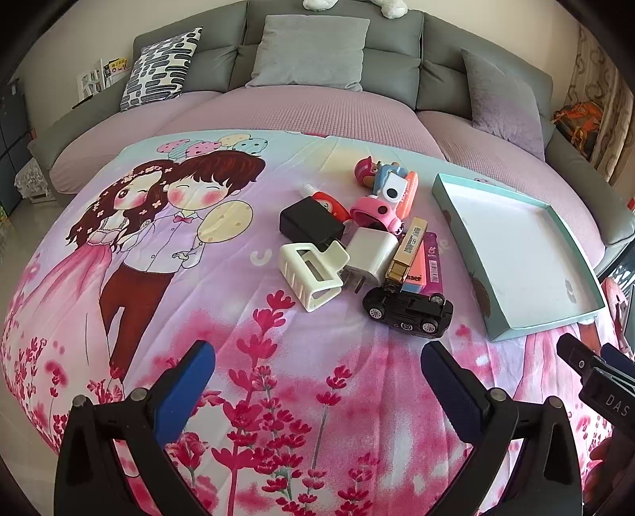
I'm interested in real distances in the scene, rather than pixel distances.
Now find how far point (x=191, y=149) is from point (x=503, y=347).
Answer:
Roughly 20.5 in.
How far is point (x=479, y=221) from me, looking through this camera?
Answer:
Roughly 10.9 in.
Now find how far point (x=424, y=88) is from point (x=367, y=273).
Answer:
Roughly 38.7 in.
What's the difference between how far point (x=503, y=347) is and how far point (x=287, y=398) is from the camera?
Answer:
Roughly 1.1 in.
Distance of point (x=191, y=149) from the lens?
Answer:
Roughly 13.6 in.
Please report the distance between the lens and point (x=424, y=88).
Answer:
Roughly 27.6 in.
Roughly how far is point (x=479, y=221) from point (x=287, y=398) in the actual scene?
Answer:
Roughly 12.5 in.
